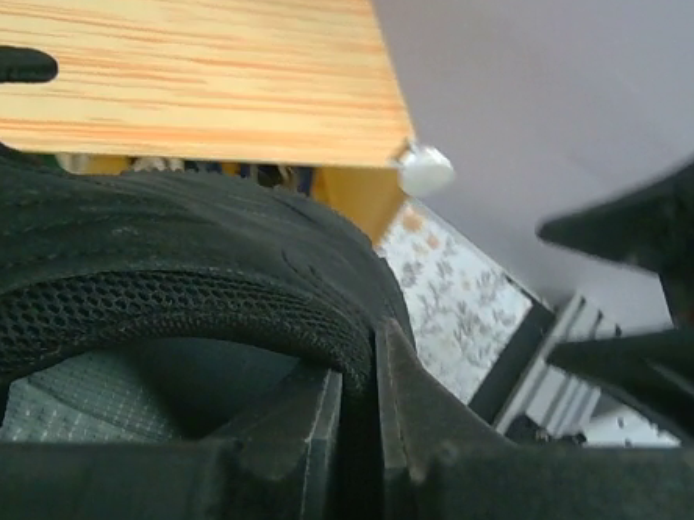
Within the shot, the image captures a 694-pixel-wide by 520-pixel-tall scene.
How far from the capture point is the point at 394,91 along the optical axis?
1.419 feet

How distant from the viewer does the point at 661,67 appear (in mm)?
586

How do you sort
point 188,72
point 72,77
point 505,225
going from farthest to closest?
point 505,225 → point 188,72 → point 72,77

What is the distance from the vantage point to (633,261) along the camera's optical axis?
0.336 metres

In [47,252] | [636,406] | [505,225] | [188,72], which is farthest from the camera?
[505,225]

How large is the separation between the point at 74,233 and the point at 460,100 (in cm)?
69.6

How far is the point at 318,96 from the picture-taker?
1.334 ft

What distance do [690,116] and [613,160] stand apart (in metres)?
0.096

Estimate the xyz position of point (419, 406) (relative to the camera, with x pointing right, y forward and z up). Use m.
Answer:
(0.011, 0.088, -0.021)

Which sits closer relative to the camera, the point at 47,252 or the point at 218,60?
the point at 47,252

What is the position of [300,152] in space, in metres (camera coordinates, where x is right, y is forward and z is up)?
(-0.028, 0.377, 0.067)

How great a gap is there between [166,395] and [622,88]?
617 mm

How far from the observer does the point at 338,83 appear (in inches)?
16.49

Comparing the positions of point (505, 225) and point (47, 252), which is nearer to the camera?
point (47, 252)

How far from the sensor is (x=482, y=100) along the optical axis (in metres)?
0.725

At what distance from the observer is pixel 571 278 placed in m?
0.818

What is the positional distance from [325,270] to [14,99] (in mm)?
290

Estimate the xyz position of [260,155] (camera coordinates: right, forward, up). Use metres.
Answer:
(-0.052, 0.366, 0.063)

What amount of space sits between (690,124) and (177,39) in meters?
0.508

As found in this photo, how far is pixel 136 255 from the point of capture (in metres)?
0.097

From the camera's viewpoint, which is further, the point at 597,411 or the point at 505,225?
the point at 505,225

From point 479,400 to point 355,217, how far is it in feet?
1.011

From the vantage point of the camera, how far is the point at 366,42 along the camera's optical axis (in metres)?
0.452
